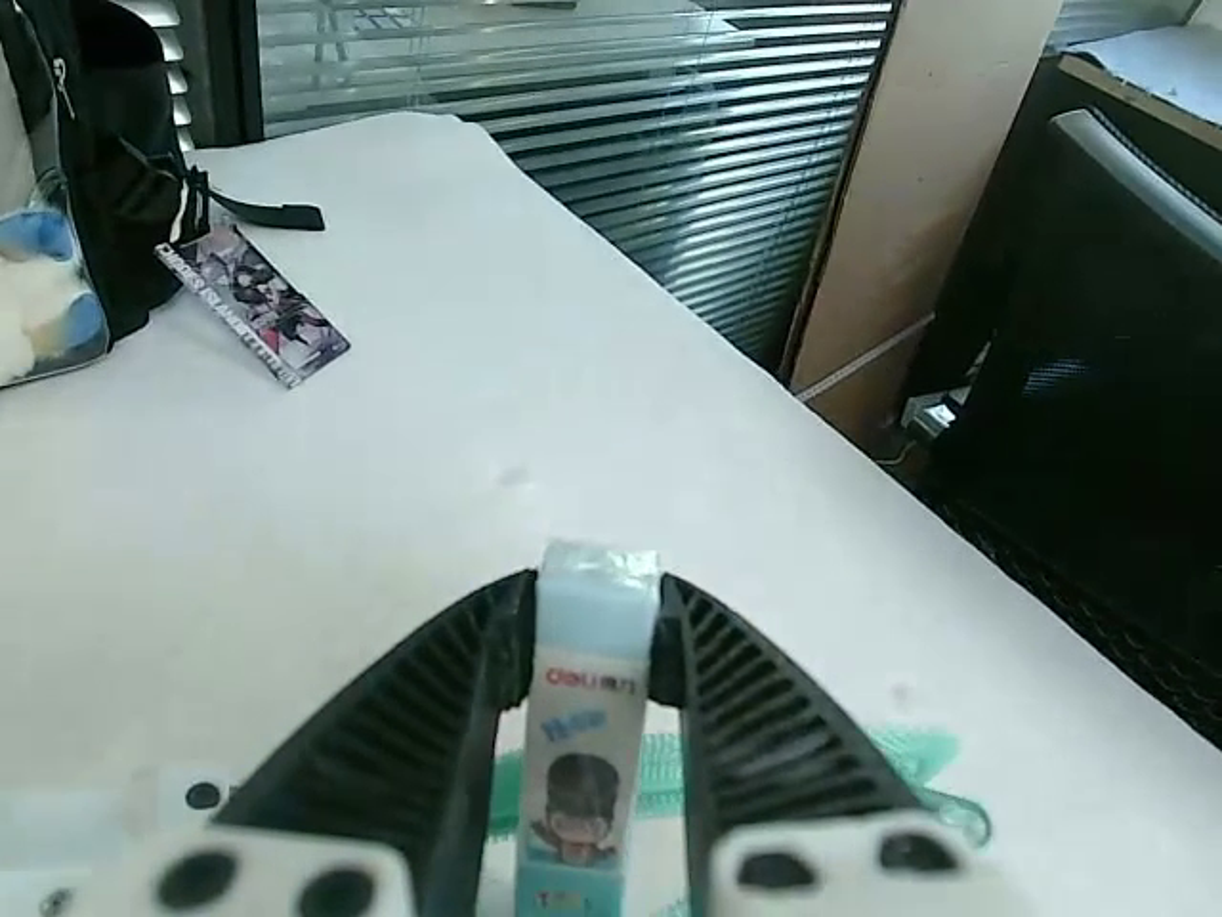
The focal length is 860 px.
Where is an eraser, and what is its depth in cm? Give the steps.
Pixel: (587, 744)
Edges: (526, 727), (642, 737)
Span in the image = √((642 - 526)² + (737 - 727)²) = 116 px
True span ≈ 1.9 cm
Distance = focal length · true span / span in the image = 860 · 1.9 / 116 = 14.1 cm
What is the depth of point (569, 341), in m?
0.580
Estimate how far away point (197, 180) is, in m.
0.477
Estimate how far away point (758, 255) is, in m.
1.336
